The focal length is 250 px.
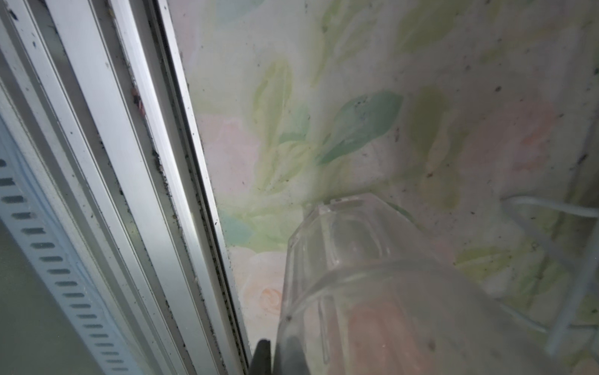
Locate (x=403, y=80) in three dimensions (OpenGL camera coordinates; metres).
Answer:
(0.048, 0.046, -0.127)

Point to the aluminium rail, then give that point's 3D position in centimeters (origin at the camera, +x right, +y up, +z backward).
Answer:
(142, 165), at (-9.2, 1.1, -14.1)

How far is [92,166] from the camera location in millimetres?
140

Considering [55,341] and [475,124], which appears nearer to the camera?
[475,124]

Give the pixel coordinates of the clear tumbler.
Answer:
(374, 302)

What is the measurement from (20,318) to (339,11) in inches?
12.11

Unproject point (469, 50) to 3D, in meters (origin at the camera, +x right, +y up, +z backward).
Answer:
(0.074, 0.056, -0.124)

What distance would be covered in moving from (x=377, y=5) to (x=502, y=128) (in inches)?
3.28

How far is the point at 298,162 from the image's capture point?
5.56 inches

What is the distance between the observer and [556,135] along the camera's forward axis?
0.139 m

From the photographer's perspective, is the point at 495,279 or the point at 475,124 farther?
the point at 495,279

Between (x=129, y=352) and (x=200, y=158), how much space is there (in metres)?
0.186

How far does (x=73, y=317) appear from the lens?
0.184 meters

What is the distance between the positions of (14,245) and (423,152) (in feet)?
0.878

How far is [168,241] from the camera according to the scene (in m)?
0.161

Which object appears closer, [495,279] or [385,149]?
[385,149]

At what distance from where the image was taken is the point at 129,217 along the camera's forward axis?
155 millimetres

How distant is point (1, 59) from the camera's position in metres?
0.117

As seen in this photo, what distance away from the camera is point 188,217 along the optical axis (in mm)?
154
